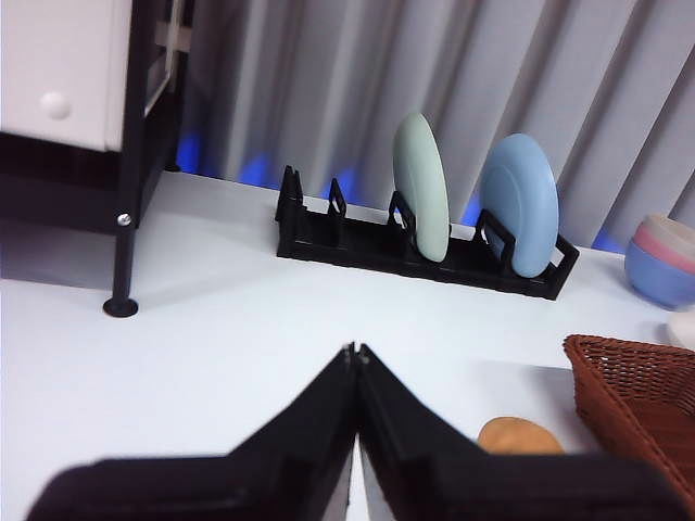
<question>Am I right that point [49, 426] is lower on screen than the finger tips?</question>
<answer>Yes.</answer>
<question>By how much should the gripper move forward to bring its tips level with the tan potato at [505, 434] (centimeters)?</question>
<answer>The tan potato at [505, 434] is 17 cm ahead.</answer>
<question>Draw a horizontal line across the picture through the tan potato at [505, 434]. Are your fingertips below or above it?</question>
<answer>The fingertips appear above the tan potato at [505, 434] in the picture.</answer>
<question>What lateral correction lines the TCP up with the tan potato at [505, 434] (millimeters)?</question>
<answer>Best guess: 107 mm right.</answer>
